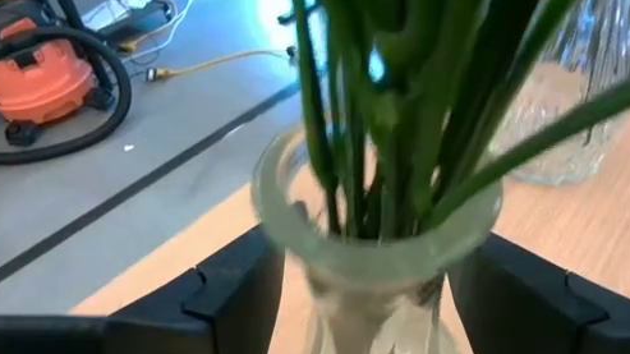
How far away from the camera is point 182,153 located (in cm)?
200.4

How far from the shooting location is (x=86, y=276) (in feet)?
4.942

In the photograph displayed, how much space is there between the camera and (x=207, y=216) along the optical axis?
9.21 inches

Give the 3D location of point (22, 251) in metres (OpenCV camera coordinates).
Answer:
(-1.150, 0.291, 1.618)

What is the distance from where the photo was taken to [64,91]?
2.200 meters

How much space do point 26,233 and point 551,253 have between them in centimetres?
198.1

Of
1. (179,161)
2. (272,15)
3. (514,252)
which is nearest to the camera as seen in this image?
(514,252)

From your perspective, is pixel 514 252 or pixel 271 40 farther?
pixel 271 40

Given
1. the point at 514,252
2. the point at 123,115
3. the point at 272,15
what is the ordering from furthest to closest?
the point at 272,15, the point at 123,115, the point at 514,252

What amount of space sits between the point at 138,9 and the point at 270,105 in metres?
1.701

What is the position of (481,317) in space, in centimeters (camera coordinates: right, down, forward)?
(3.4, 2.9, 8.5)

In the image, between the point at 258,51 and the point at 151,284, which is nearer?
the point at 151,284

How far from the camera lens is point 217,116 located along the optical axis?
2226 millimetres

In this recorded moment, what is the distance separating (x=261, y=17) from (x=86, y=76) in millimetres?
1394

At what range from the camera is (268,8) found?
128.61 inches

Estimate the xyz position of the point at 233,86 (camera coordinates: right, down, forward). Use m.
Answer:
(-0.487, -0.541, 2.447)

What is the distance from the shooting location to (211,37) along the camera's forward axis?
2971 mm

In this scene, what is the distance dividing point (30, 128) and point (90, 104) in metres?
0.325

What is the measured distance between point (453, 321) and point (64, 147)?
2319 mm

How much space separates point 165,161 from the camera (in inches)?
77.34

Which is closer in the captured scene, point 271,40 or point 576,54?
point 576,54

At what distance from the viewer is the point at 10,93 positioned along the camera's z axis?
2.088 metres

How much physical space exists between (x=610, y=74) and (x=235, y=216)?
0.203m
